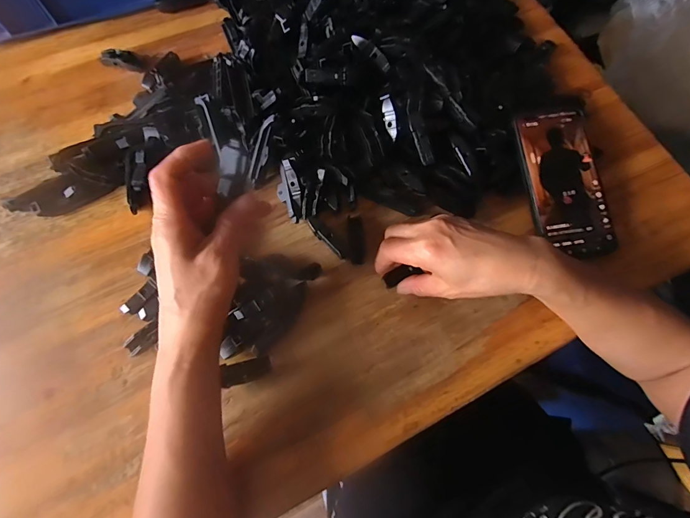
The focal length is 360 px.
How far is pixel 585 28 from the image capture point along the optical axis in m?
0.949

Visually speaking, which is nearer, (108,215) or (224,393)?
(224,393)

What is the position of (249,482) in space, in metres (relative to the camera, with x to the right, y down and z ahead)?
(-0.076, 0.179, 0.288)

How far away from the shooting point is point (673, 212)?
15.09 inches

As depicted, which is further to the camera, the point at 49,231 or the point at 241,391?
the point at 49,231

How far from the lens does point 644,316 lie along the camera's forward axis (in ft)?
0.917

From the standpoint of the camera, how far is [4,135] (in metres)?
0.388

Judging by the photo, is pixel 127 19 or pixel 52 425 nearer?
pixel 52 425

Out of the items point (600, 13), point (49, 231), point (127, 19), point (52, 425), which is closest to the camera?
point (52, 425)

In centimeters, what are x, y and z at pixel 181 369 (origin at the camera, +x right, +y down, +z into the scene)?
(-10.3, 6.9, 22.6)

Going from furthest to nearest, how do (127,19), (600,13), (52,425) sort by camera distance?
1. (600,13)
2. (127,19)
3. (52,425)

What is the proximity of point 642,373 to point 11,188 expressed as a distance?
24.63 inches

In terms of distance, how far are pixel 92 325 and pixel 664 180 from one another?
0.614m

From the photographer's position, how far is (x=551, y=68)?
43.5 centimetres

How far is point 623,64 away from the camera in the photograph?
0.740 m

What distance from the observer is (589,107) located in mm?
418

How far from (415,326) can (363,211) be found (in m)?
0.125

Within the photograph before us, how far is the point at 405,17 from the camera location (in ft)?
1.262

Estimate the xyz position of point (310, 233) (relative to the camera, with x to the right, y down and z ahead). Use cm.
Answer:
(-3.4, -2.6, 35.9)

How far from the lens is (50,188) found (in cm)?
35.2

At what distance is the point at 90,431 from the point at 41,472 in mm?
44

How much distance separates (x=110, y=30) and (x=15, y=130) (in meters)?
0.163

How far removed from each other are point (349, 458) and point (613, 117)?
478 mm
